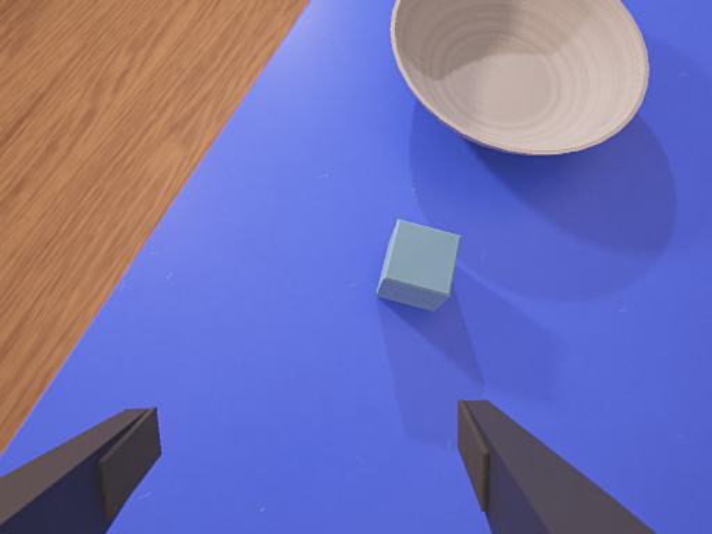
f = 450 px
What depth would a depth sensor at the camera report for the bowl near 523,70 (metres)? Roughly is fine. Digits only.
0.36
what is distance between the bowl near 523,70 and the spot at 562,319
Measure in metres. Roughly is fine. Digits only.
0.20
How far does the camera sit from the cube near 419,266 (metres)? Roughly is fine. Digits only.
0.26
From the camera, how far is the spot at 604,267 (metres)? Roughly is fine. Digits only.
0.32
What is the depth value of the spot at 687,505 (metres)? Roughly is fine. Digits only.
0.27
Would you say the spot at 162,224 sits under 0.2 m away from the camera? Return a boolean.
False
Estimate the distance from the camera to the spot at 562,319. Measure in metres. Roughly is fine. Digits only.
0.30
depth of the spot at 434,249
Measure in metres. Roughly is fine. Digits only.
0.27
